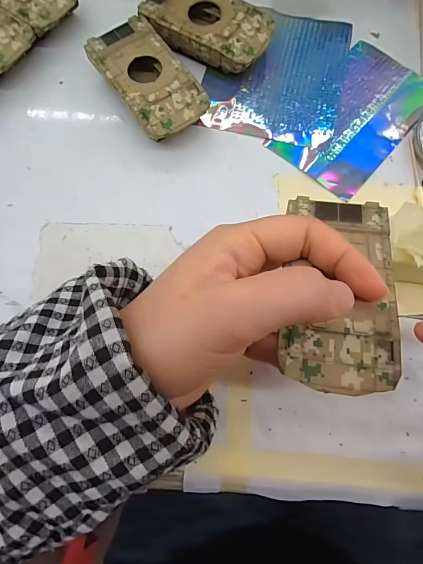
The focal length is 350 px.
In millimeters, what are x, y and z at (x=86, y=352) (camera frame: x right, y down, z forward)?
(-42, 24, 119)

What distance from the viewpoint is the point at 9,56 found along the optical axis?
26.2 cm

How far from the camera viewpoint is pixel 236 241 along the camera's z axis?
153 millimetres

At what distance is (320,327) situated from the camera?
0.152m

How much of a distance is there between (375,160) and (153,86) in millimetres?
164

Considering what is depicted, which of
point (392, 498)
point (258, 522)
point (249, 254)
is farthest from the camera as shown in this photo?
point (258, 522)

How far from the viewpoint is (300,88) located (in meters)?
0.273

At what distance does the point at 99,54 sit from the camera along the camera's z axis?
0.254 meters

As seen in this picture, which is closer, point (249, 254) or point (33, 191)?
point (249, 254)

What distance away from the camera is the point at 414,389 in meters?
0.211

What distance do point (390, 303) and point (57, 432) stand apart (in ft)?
0.471

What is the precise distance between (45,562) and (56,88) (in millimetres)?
815

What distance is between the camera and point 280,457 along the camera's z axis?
0.203 meters

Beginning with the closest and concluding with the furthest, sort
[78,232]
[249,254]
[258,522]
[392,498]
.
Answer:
[249,254], [392,498], [78,232], [258,522]

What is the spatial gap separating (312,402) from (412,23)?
1.011 ft

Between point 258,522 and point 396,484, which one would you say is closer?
point 396,484

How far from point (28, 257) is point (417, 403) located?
0.262 m

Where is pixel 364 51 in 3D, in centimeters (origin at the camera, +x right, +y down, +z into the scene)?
(12.1, -18.2, 27.9)

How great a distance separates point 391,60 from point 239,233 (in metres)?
0.234

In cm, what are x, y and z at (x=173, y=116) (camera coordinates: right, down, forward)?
(-2.6, -11.4, 24.3)

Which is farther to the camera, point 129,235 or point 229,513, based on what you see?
point 229,513

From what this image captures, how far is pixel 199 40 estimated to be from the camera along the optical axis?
10.15 inches

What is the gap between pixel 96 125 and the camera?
0.265m
